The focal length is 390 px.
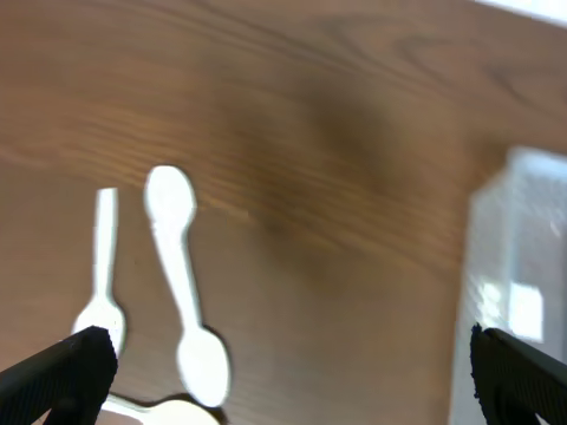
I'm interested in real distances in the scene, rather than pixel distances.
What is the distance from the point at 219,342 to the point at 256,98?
246 millimetres

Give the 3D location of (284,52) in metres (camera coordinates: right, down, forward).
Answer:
(0.000, -0.177, 0.424)

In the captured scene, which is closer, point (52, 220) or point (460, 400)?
point (460, 400)

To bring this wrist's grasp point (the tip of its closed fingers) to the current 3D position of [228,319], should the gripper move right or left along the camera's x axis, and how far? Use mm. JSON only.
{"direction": "left", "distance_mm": 49}

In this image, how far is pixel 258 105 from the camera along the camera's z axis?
40.3 cm

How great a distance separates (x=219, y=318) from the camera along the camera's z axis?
34.1cm

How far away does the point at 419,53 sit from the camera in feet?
1.432

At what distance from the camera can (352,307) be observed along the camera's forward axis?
0.351 metres

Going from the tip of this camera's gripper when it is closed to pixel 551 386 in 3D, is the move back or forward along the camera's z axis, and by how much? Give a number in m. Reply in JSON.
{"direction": "back", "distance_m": 0.028}

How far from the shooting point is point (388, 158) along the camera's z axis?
0.396m

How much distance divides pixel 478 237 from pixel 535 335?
0.106m

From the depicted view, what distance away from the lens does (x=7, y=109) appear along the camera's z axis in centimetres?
38.4

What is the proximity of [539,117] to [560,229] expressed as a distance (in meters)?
0.131

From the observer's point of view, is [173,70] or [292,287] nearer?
[292,287]

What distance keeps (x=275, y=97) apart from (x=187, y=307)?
0.755 ft

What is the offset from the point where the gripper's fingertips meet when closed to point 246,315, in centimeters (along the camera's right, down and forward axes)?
(-3.4, 5.8, 24.8)

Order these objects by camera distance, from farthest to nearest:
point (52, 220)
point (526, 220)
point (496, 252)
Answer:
point (526, 220)
point (52, 220)
point (496, 252)

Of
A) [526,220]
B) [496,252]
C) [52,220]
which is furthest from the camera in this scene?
[526,220]

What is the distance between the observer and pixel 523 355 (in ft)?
0.245

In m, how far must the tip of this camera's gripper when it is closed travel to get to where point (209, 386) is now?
0.259

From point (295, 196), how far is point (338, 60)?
0.551 ft

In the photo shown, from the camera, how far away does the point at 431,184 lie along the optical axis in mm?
391

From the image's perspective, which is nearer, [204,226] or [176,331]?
[176,331]

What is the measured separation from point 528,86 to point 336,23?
23.3 centimetres

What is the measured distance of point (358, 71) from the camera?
0.424 m

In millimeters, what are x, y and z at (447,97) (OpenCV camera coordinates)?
(182, -128, 422)

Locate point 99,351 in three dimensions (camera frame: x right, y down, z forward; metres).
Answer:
(-0.043, 0.033, 0.090)
